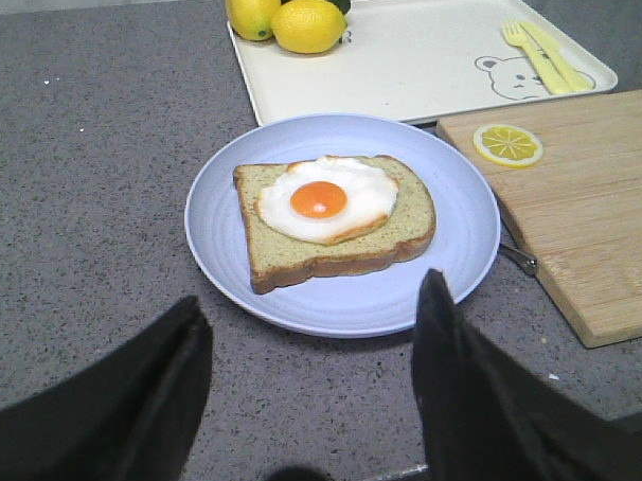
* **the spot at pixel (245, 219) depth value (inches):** 14.9
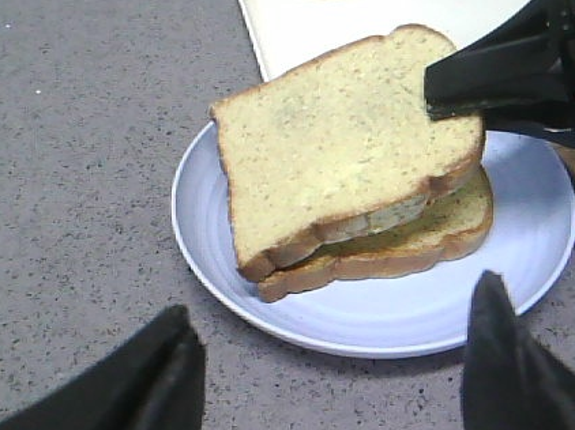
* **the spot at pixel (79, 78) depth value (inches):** 20.3
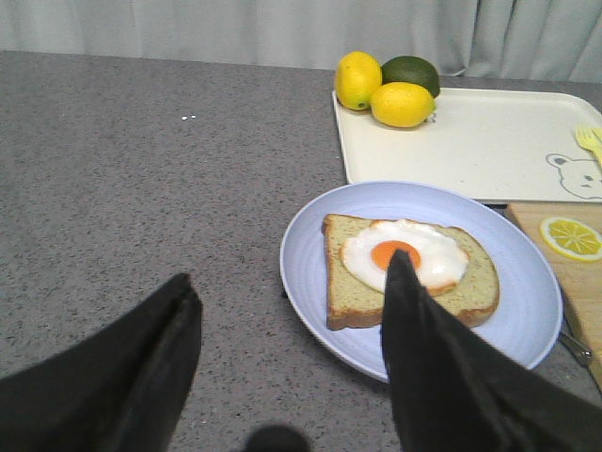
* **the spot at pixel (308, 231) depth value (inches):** 16.7
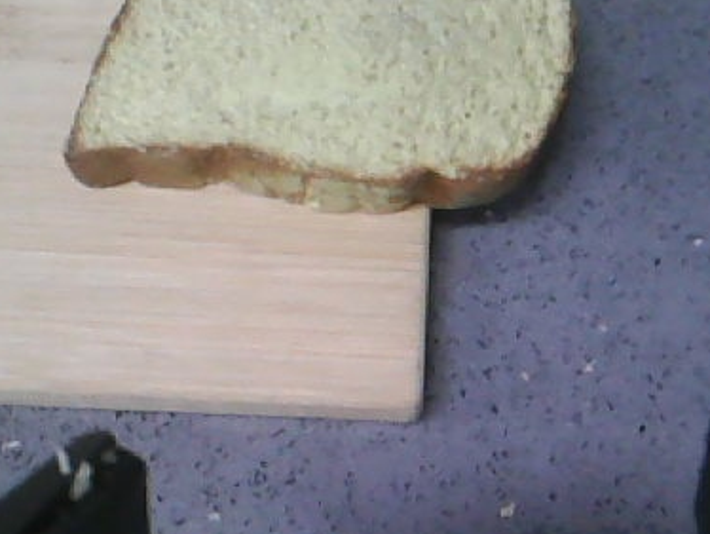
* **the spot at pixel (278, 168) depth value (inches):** 10.5
